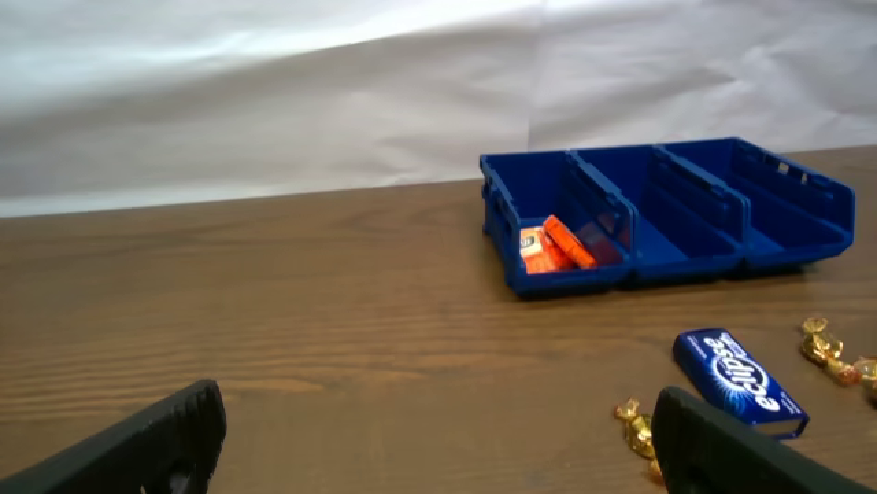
the blue tray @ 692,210 left-right relation to gripper: right
gap fingertips the blue pack @ 737,389 (inches): 10.6
forward distance from the jaw tips along the gripper's pointing direction to the blue tray (inches): 13.6
